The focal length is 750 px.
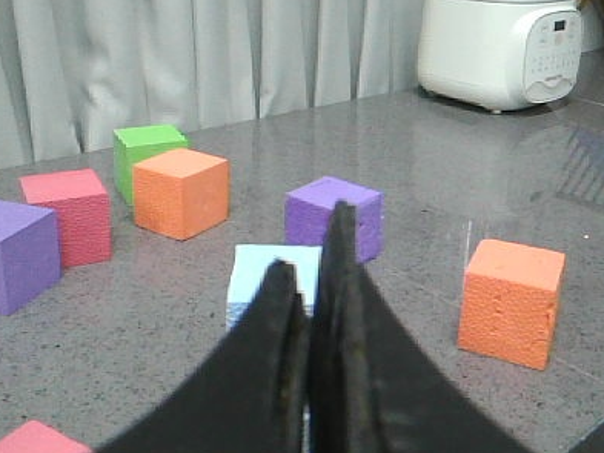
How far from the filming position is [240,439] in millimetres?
71

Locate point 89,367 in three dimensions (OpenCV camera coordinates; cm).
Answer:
(-13.7, 9.0, 50.7)

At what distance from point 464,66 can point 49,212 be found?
0.699 metres

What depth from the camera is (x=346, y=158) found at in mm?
896

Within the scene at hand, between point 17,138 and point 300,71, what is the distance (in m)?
0.405

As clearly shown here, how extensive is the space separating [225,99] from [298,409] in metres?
0.929

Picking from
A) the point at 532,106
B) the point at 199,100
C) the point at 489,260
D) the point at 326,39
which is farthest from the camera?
the point at 532,106

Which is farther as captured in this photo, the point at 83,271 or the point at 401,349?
the point at 83,271

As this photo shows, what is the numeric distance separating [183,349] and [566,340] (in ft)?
0.886

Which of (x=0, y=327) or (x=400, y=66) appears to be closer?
(x=0, y=327)

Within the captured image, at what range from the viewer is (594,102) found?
46.09 inches

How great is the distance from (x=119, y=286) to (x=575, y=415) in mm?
343

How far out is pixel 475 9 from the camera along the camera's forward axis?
3.440ft

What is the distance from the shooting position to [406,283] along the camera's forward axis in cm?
61.8

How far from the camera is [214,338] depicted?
54.0 centimetres

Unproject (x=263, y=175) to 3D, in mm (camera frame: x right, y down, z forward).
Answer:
(-43, -56, 834)

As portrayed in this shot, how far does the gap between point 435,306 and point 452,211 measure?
0.641 feet

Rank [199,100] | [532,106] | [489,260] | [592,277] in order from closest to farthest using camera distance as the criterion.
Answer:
[489,260] < [592,277] < [199,100] < [532,106]

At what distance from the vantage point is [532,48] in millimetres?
1037

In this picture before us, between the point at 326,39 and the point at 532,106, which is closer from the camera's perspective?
the point at 326,39

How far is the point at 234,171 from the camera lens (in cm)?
84.7

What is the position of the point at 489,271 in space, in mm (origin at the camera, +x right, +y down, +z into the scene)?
(127, 30, 513)

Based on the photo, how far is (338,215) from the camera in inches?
4.96
